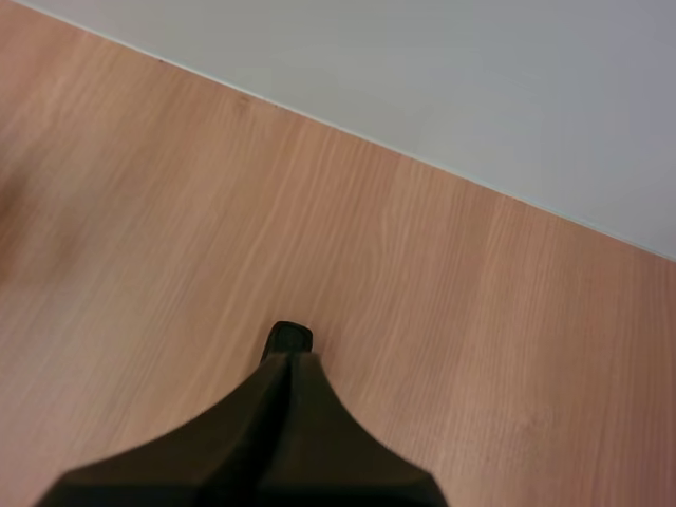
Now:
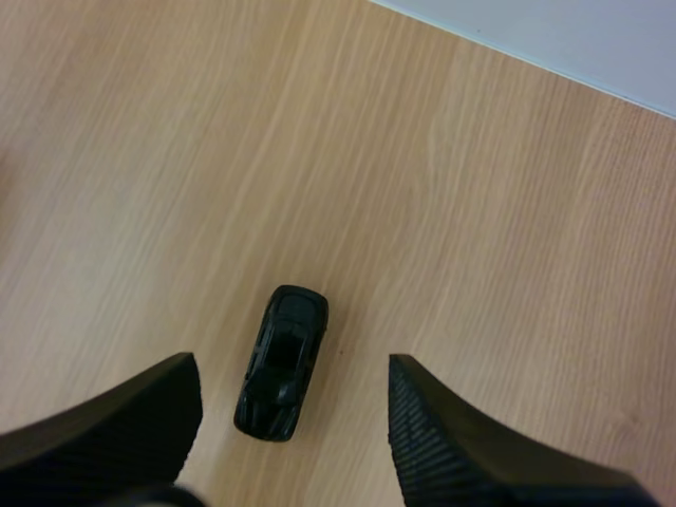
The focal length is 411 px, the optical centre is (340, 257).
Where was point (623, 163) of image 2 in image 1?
[516, 239]
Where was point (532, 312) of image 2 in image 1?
[458, 342]
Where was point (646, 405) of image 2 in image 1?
[543, 410]
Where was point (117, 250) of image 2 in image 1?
[158, 295]
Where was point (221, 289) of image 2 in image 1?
[233, 324]
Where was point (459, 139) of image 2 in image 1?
[404, 222]
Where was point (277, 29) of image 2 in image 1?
[277, 145]
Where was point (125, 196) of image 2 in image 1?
[165, 257]
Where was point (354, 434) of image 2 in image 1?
hidden
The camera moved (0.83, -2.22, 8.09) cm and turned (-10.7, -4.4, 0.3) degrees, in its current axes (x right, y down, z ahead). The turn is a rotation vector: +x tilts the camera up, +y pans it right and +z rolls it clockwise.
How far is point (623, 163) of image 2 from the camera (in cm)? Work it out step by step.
In image 1: (516, 239)
Lens distortion: small
Corrected for the turn = (516, 239) rotated by (10.7, 4.4, -0.3) degrees = (560, 157)
Shift in x = 560 - 623 = -63 px
Pixels from centre = 560 - 340 = 220 px
Depth = (focal length · move right - pixels from centre · move ahead) / shift = (411 · 0.83 - 220 · 8.09) / (-63) = (341.13 - 1779.8) / (-63) = -1438.67 / (-63) = 22.8 cm
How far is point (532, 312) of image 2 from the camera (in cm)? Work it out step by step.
In image 1: (458, 342)
Lens distortion: small
Corrected for the turn = (458, 342) rotated by (10.7, 4.4, -0.3) degrees = (490, 264)
Shift in y = 264 - 312 = -48 px
Pixels from centre = 264 - 257 = 7 px
Depth = (focal length · move down - pixels from centre · move ahead) / shift = (411 · (-2.22) - 7 · 8.09) / (-48) = (-912.42 - 56.63) / (-48) = -969.05 / (-48) = 20.2 cm
